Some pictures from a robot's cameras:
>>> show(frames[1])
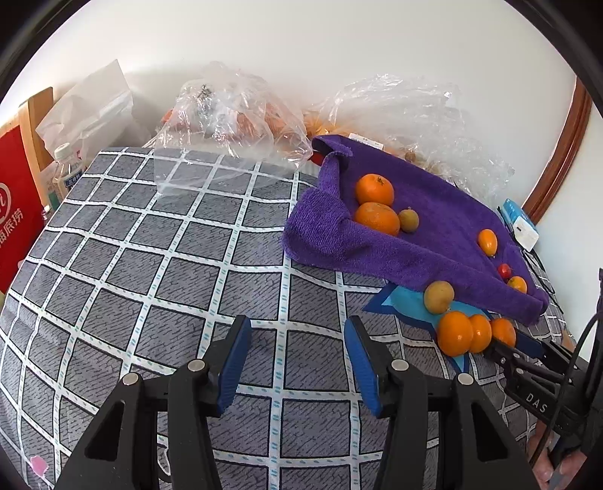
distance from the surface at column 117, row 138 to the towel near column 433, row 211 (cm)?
53.4 centimeters.
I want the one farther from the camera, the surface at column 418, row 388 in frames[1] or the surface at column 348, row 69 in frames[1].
The surface at column 348, row 69 in frames[1].
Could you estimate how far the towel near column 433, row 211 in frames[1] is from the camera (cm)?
28.1 centimeters.
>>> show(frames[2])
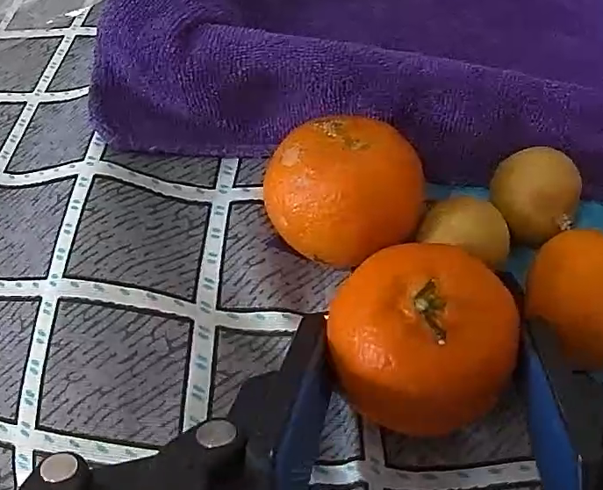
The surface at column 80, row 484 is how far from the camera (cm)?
7.3 centimeters.
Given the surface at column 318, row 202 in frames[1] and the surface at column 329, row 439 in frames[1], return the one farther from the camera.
The surface at column 318, row 202 in frames[1].
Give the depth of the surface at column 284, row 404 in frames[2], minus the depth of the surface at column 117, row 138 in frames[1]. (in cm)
-18.6 centimeters.
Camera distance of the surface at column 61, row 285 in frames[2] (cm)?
13.2 centimeters.
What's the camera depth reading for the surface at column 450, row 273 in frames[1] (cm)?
16.3 centimeters.
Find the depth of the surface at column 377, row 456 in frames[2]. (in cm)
11.1 centimeters.
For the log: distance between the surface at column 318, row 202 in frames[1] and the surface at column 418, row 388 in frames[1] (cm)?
12.5 centimeters.
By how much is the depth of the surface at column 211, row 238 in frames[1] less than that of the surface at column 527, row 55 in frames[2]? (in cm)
2.6 centimeters.
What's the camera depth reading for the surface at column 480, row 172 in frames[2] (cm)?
15.0 centimeters.
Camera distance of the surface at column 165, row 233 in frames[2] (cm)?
14.7 centimeters.
